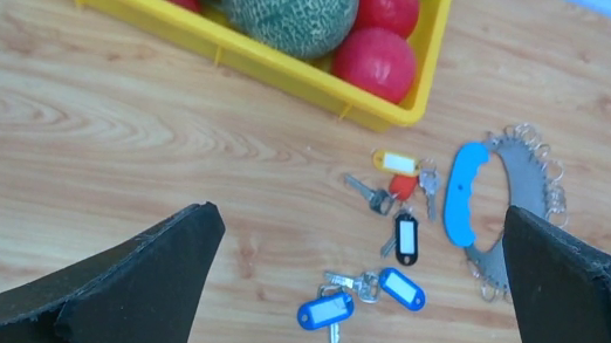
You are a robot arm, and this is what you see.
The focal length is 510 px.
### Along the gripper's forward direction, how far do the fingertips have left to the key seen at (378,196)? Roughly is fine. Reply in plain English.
The gripper's remaining advance to be level with the key seen at (378,196) is 19 centimeters.

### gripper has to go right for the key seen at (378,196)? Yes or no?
yes

